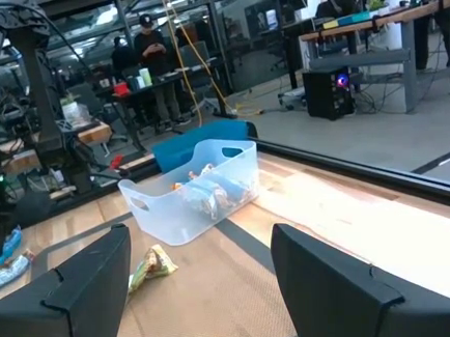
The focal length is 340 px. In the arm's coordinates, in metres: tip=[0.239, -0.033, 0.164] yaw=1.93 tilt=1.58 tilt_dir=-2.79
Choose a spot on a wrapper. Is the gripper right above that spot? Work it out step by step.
Wrapper: pixel (156, 265)
Going straight down, the gripper lands: below the image
Gap right in the image: about -0.093 m
Gap up in the image: about 0.260 m
Image right, in the arm's axes = (cos(yaw), sin(yaw)) = (cos(1.93), sin(1.93)) = (-0.352, 0.936)
Image up, in the arm's axes = (-sin(yaw), cos(yaw)) = (-0.936, -0.352)
Move = gap right * image right + gap up * image up = -0.093 * (-0.352, 0.936) + 0.260 * (-0.936, -0.352) = (-0.211, -0.179) m
Target = tip + move = (0.239, -0.033) + (-0.211, -0.179) = (0.028, -0.212) m
Distance to move = sqrt((-0.211)^2 + (-0.179)^2) = 0.277 m
Lined up (within 0.02 m)? 0.277 >= 0.02, so no
